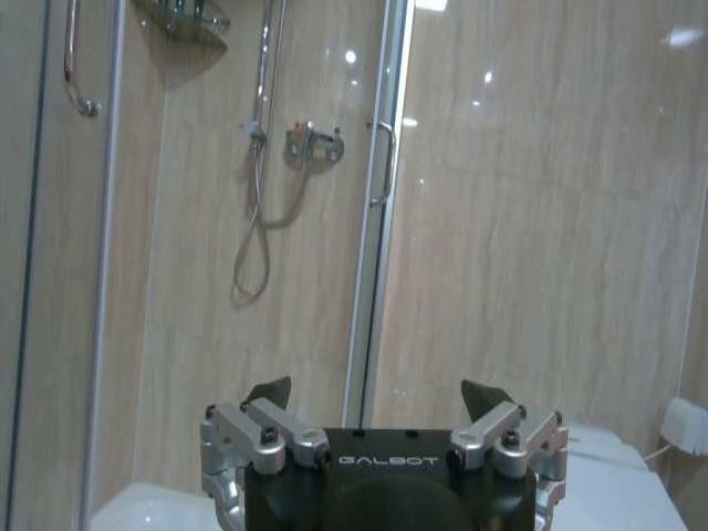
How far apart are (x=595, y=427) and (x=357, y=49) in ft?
4.26

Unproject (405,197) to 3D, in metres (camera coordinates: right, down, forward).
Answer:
(0.160, -0.179, 1.278)

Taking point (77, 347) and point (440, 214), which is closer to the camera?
point (77, 347)

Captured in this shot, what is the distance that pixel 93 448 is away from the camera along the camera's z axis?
1.884ft

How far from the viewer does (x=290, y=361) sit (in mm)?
1269

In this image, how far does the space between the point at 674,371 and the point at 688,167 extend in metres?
0.53

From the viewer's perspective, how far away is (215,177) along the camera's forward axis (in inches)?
50.38

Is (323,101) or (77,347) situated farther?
(323,101)

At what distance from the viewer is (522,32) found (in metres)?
1.27

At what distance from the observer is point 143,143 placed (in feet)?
3.92

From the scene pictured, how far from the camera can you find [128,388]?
1217mm

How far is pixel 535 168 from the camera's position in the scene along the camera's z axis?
49.74 inches

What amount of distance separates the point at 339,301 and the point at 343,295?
22 mm

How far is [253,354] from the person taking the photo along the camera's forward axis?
50.07 inches

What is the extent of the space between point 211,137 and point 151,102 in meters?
0.21

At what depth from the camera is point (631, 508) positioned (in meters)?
0.85

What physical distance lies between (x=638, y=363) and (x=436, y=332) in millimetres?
702

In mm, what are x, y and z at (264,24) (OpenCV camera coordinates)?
(-340, -642, 1286)

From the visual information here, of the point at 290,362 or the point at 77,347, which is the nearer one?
the point at 77,347

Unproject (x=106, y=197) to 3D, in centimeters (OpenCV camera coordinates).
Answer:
(-41.4, -8.2, 58.5)

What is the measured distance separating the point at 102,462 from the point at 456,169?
1369mm
